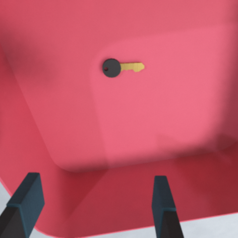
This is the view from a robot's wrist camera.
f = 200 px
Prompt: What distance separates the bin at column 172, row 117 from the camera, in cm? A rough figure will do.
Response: 24 cm.

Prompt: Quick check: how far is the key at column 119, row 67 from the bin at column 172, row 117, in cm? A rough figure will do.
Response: 9 cm.

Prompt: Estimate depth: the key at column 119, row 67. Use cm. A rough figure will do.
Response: 19 cm.

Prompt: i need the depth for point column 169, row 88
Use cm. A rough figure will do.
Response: 21 cm.

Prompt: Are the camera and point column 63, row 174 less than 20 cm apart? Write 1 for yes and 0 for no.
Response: 0

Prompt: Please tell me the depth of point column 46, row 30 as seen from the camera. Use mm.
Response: 174 mm.

